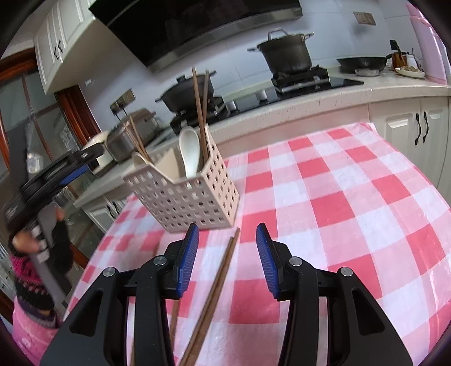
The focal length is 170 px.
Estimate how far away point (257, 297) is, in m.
0.164
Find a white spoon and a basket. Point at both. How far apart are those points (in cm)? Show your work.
White spoon: at (188, 139), depth ≈ 26.3 cm
Basket: at (205, 200), depth ≈ 24.2 cm
Difference in the image plane ≈ 9.8 cm
Depth difference = 26.3 − 24.2 = 2.1 cm
Total distance = √(difference in the image plane² + depth difference²) = √(9.8² + 2.1²) = 10.0 cm
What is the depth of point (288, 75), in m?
0.523
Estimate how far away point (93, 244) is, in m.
1.029
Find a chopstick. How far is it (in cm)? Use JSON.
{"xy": [199, 328], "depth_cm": 15.0}
